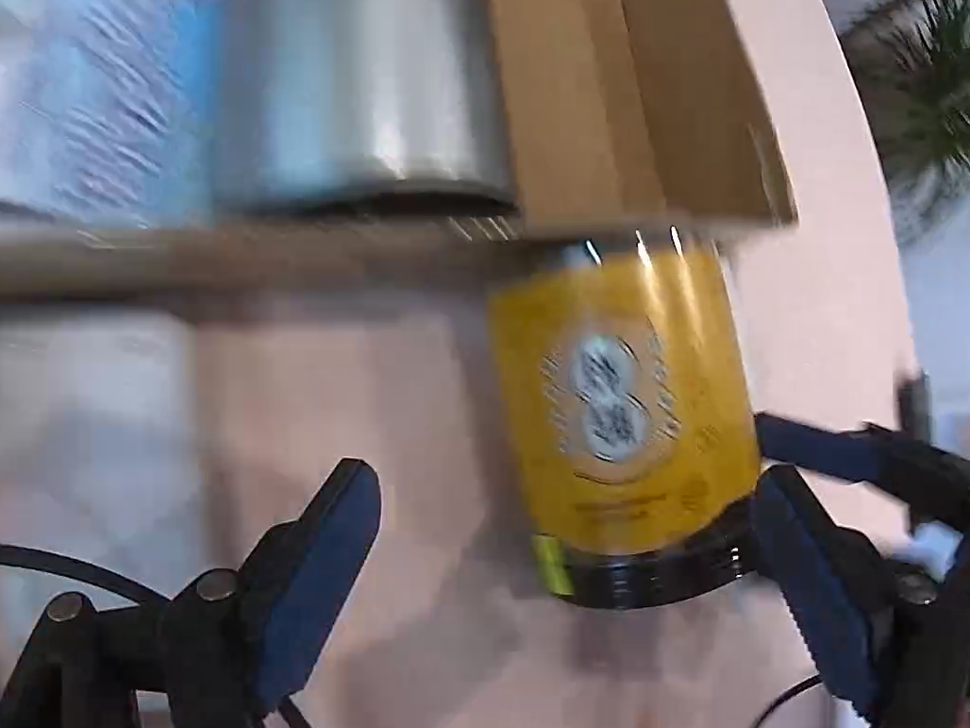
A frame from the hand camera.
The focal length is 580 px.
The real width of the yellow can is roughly 6.9 cm.
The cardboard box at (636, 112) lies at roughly 28.0 cm from the camera.
